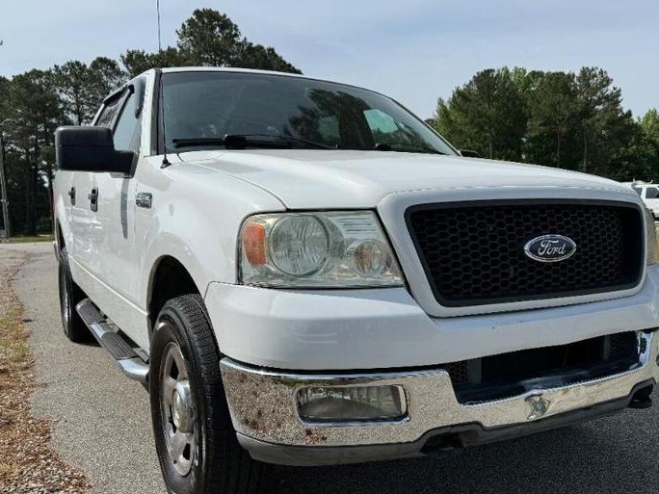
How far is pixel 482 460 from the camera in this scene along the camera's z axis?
2909mm

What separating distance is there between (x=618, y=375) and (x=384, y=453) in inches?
35.7

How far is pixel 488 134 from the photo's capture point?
61.7 m

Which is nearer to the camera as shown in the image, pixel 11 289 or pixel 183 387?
pixel 183 387

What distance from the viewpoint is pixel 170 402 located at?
8.59 ft

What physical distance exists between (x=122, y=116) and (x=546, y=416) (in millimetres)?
3147

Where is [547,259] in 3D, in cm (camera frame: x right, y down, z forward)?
(74, 4, 222)

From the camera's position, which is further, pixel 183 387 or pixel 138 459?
pixel 138 459

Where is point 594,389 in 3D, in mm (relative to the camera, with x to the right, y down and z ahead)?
(904, 485, 2199)

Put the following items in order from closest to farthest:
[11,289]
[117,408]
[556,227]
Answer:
1. [556,227]
2. [117,408]
3. [11,289]

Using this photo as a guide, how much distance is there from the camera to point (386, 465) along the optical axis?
2.91 meters

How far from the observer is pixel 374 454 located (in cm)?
197

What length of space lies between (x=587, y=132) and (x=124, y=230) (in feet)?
202

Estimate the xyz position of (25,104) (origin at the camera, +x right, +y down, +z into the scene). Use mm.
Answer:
(-28355, -13283, 65132)

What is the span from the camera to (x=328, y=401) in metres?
1.94

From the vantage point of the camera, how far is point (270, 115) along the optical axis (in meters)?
3.45

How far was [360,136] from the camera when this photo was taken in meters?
3.58

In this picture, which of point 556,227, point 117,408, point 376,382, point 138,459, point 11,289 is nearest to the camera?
point 376,382

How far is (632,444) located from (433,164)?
167 centimetres

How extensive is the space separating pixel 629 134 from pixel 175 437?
211 feet

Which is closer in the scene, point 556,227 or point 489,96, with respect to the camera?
point 556,227

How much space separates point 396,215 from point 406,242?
0.09 metres

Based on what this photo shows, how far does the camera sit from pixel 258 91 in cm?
358
